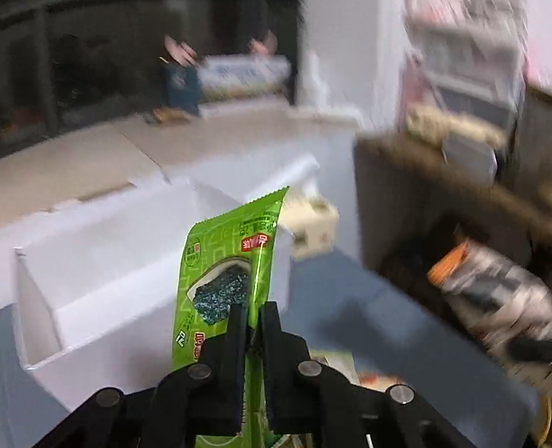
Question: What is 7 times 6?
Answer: Seven times six is 42.

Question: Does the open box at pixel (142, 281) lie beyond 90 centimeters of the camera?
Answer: no

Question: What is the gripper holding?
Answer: It is holding a bright green packet with a dark picture on the front.

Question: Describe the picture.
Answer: A black gripper holds up a green packet over a grey-blue table with a white box, with blurry shelves and counters behind.

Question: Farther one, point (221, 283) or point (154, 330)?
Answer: Point (154, 330) is more distant.

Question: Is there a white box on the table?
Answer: Yes, on the left.

